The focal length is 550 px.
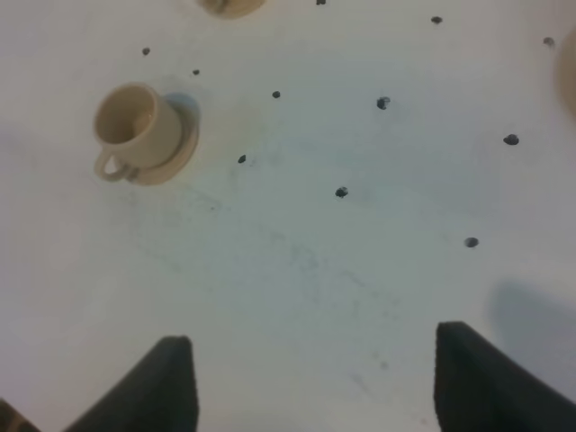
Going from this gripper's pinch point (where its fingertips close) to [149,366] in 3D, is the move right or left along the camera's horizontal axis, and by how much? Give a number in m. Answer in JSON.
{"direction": "left", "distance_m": 0.028}

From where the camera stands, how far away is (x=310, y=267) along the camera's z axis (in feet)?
1.154

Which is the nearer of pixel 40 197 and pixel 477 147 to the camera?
pixel 477 147

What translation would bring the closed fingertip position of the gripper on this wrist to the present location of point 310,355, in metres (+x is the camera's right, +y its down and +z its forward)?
(0.010, 0.055, 0.215)

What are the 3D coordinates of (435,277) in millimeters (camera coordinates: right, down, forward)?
(87, 36, 330)

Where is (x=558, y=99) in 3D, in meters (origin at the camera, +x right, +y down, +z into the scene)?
(0.166, -0.073, 0.343)

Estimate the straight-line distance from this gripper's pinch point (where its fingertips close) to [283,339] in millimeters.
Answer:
228

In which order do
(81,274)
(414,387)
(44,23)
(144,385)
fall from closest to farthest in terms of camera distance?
(144,385) < (414,387) < (81,274) < (44,23)

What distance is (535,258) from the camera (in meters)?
0.317

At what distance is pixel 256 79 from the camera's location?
0.419m

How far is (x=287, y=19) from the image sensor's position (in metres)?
0.430

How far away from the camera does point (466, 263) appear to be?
0.328 meters

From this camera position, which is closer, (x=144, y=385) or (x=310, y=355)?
(x=144, y=385)

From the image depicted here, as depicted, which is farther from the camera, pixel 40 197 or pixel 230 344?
pixel 40 197

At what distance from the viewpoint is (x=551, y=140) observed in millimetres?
338

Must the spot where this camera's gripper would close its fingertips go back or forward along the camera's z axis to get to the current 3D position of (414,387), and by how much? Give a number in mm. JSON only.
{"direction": "forward", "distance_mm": 193}

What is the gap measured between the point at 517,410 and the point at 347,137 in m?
0.307

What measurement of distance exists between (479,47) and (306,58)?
0.399 ft

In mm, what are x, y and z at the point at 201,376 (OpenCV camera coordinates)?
(-57, 102, 353)

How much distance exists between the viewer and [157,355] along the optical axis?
4.14 inches

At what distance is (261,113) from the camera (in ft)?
1.333

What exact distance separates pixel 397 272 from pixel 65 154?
290 mm

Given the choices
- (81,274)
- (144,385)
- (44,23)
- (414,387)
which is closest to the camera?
(144,385)

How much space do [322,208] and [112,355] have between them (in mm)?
176

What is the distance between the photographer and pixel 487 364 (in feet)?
0.313

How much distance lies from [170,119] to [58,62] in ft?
0.567

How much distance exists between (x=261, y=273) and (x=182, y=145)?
0.121 metres
